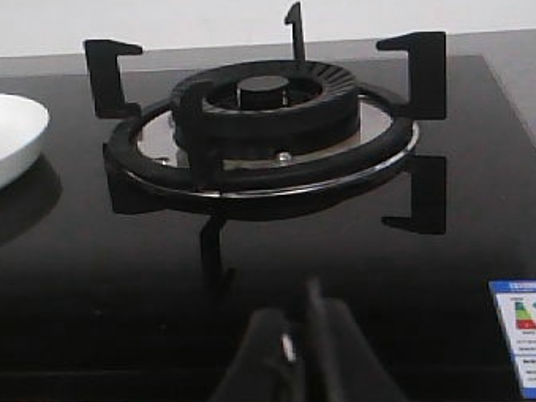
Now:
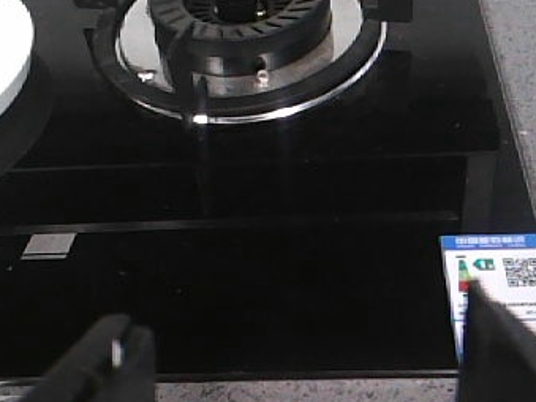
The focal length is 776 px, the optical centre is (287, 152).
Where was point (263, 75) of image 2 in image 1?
[285, 156]
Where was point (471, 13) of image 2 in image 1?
[510, 124]
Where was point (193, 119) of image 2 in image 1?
[204, 194]
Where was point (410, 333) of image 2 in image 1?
[455, 369]
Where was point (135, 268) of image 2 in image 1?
[115, 310]
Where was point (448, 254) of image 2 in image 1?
[500, 296]
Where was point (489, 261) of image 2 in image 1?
out of view
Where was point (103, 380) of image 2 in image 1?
on the gripper
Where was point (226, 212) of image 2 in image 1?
[232, 264]
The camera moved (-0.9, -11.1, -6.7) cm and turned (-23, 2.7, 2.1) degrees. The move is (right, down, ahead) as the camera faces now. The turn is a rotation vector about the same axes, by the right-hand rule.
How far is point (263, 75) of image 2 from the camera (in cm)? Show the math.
Same point in image 1: (285, 156)
Lens distortion: small
Without the rotation = (285, 156) rotated by (23, -2.7, -2.1) degrees = (240, -172)
Parallax in y = -172 - 75 = -247 px
Pixels from centre = -172 - 152 = -324 px
Depth = (focal length × move down - pixels from centre × move ahead) / parallax = (776 × (-11.1) - (-324) × (-6.7)) / (-247) = (-8613.6 - 2170.8) / (-247) = -10784.4 / (-247) = 43.7 cm
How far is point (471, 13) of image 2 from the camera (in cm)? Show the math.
Same point in image 1: (510, 124)
Lens distortion: small
Without the rotation = (510, 124) rotated by (23, -2.7, -2.1) degrees = (484, -217)
Parallax in y = -217 - 13 = -230 px
Pixels from centre = -217 - 152 = -369 px
Depth = (focal length × move down - pixels from centre × move ahead) / parallax = (776 × (-11.1) - (-369) × (-6.7)) / (-230) = (-8613.6 - 2472.3) / (-230) = -11085.9 / (-230) = 48.2 cm
